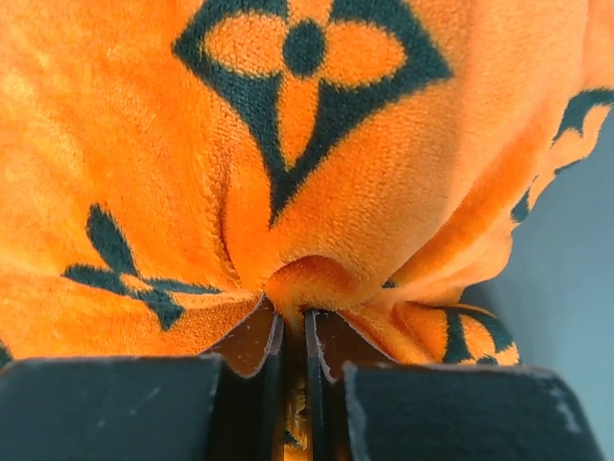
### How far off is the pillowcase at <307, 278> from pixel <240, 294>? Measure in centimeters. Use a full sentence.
The 3D distance between pixel <240, 294> and the pillowcase at <307, 278> comes to 3.0 centimetres.

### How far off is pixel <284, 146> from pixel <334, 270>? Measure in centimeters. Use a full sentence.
The 3D distance between pixel <334, 270> and pixel <284, 146> comes to 3.9 centimetres.

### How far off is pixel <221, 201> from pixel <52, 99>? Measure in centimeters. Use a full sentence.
The 3D distance between pixel <52, 99> and pixel <221, 201> comes to 6.5 centimetres.

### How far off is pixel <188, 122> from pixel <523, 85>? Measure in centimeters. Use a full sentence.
The 3D distance between pixel <523, 85> and pixel <188, 122> comes to 10.0 centimetres.

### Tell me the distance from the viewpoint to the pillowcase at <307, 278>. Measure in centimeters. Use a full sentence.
The camera is separated from the pillowcase at <307, 278> by 10.8 centimetres.

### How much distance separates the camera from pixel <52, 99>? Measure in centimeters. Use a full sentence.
The distance between the lens and pixel <52, 99> is 12.0 centimetres.

